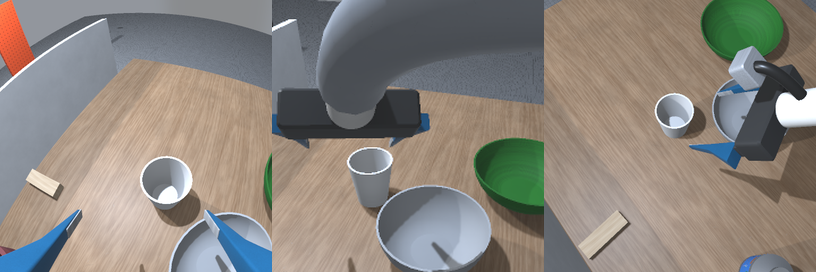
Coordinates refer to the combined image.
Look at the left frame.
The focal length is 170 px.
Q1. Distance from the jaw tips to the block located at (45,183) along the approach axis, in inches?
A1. 6.8 in from the fingertips.

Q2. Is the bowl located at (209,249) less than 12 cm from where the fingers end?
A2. no

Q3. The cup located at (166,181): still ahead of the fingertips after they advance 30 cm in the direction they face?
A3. no

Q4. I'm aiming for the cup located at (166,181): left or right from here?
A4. The cup located at (166,181)? right.

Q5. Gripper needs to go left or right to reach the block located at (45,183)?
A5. My answer: left.

